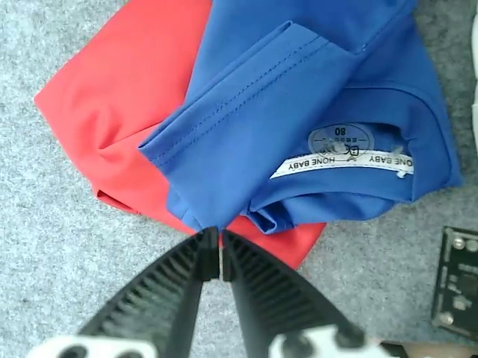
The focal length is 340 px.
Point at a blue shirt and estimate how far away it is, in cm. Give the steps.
Pixel: (299, 112)
Opposite edges: (170, 116), (447, 116)
Size in the image = 447 - 170 = 277 px
Actual size ~ 15.1 cm
Depth = focal length * actual size / size in the image = 340 * 15.1 / 277 = 18.5 cm
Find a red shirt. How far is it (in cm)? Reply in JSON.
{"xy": [113, 112], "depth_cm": 20.8}
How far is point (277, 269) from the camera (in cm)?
10.7
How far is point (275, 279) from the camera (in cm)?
10.2
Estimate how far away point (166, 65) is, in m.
0.196
